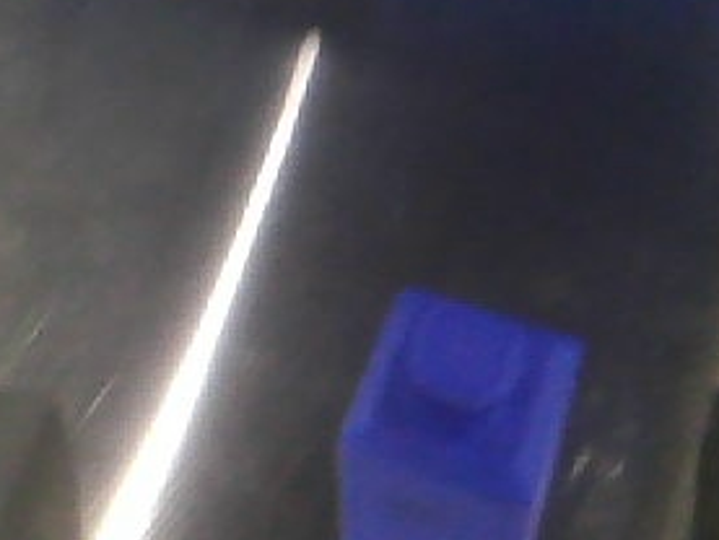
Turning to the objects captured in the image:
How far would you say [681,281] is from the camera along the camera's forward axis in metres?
0.40

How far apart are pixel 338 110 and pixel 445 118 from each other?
37mm

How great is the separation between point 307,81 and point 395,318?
0.567ft

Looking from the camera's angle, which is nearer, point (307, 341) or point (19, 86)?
point (307, 341)

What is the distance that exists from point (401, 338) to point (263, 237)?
0.411ft

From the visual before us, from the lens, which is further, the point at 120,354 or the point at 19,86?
the point at 19,86

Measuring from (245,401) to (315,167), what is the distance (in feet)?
0.29

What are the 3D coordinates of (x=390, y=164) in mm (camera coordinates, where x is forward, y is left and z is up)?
(426, -11, 35)

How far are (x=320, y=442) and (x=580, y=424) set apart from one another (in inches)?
2.91

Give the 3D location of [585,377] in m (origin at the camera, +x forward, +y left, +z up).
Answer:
(0.382, -0.066, -0.031)

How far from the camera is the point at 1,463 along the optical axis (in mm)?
97

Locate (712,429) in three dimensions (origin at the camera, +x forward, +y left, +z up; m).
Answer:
(0.110, -0.030, -0.013)

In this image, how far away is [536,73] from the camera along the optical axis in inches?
17.83

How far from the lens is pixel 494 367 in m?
0.28

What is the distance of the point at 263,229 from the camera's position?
0.41 m

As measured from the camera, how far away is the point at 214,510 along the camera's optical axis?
13.90 inches

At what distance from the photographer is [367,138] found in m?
0.43

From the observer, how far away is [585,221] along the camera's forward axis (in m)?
0.41

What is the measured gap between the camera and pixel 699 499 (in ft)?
0.38

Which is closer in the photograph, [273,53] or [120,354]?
[120,354]

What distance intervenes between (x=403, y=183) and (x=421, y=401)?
149mm
